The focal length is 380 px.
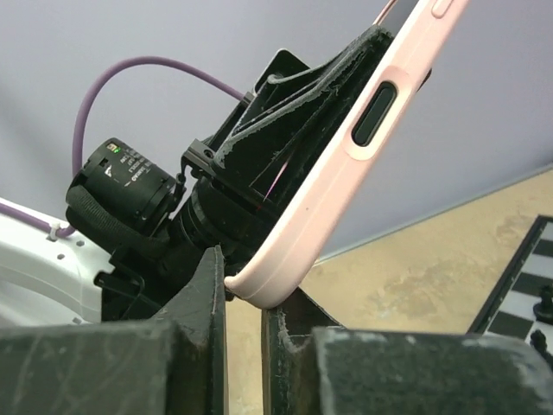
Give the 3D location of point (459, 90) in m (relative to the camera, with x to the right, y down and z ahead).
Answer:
(0.300, -0.193, 0.639)

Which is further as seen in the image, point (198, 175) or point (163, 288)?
point (163, 288)

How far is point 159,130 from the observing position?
0.57 meters

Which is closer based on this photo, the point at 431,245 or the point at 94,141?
the point at 94,141

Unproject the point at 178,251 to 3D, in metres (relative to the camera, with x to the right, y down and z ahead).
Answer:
(-0.064, 0.028, 0.238)

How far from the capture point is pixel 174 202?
0.801 ft

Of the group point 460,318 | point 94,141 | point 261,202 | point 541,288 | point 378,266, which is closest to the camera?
point 261,202

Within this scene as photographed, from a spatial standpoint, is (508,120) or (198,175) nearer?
(198,175)

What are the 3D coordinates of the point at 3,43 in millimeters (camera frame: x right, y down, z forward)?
(-394, -237, 513)

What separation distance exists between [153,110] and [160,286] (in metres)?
0.37

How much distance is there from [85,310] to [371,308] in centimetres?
38.6

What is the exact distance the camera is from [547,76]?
0.66 metres

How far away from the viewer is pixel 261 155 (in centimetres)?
15.7

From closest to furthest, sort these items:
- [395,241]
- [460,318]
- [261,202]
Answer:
[261,202], [460,318], [395,241]

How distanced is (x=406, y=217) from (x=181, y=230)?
0.58m

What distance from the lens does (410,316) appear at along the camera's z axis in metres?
0.50

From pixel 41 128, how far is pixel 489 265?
694 millimetres

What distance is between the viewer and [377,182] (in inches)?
26.78

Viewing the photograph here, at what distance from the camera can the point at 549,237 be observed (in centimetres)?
51.7

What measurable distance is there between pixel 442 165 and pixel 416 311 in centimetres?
30.4

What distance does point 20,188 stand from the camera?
23.32 inches

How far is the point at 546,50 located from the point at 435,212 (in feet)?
1.02

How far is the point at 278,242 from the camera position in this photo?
0.303 ft
